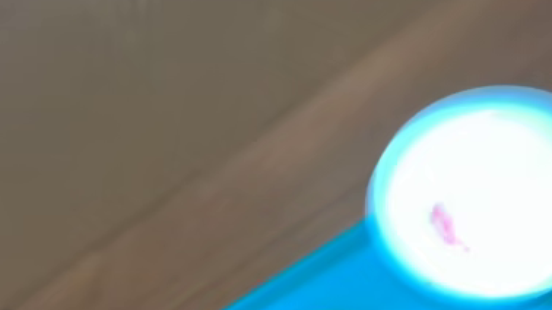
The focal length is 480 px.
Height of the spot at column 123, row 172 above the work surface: 3.1 inches
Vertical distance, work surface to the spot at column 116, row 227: 0.6 inches
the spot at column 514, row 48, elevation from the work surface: 0.0 inches
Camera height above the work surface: 16.1 inches
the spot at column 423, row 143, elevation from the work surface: 1.2 inches
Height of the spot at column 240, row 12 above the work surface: 6.1 inches
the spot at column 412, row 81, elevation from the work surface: 0.0 inches
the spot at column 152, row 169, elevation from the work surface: 2.3 inches
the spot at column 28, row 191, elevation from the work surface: 5.4 inches
